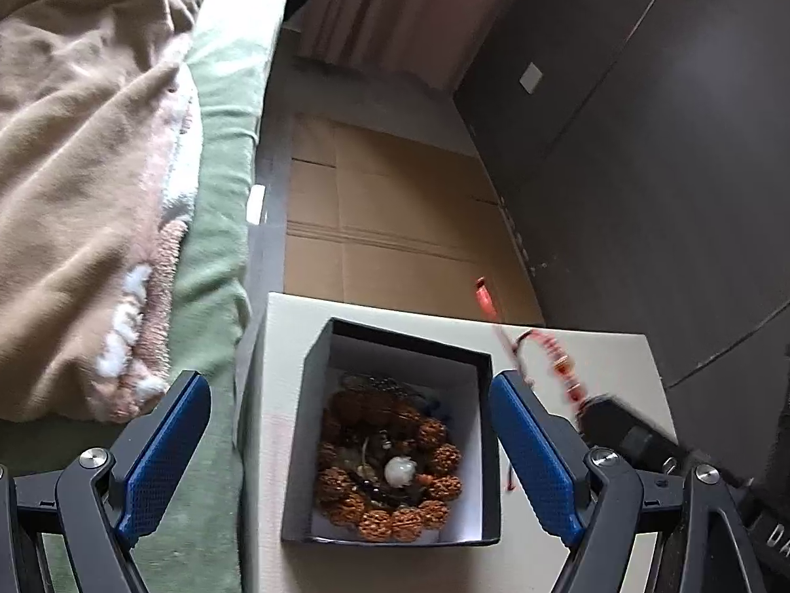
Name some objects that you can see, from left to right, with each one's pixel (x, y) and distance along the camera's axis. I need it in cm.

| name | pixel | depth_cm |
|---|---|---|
| flattened brown cardboard | [381, 220] | 101.9 |
| black open box | [461, 377] | 24.2 |
| white wall socket | [531, 77] | 112.6 |

